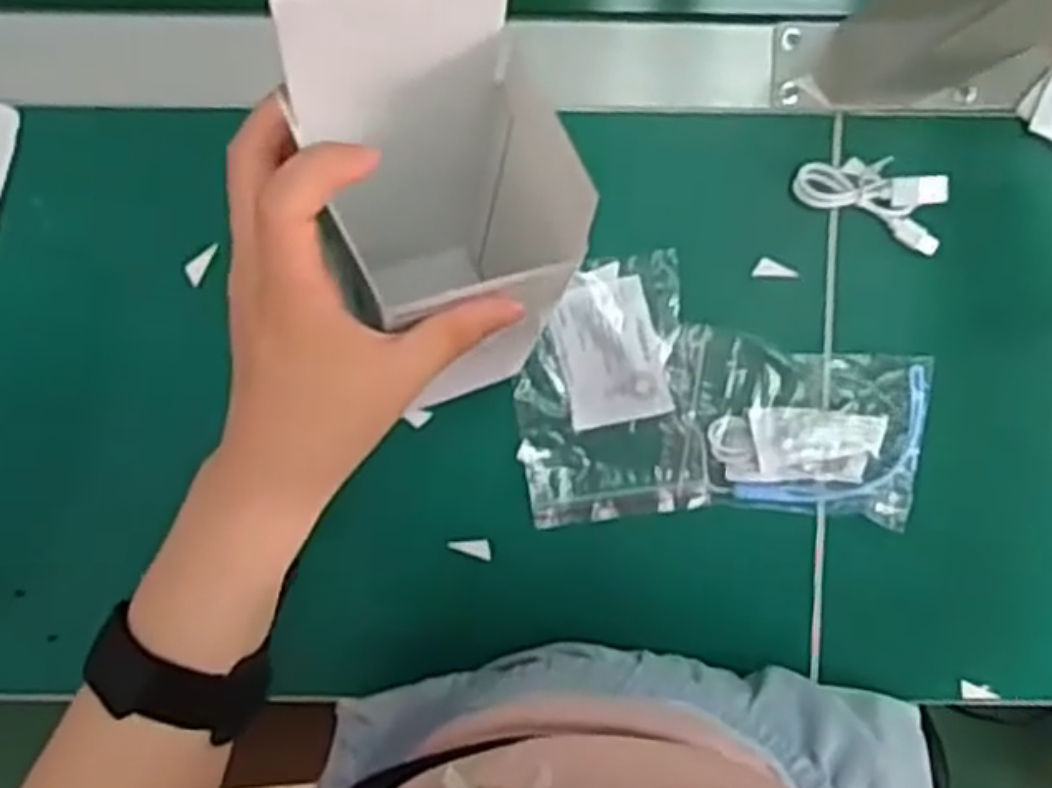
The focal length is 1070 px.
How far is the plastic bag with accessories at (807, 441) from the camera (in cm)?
53.2
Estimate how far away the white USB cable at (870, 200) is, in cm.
52.0
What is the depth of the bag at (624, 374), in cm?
53.1
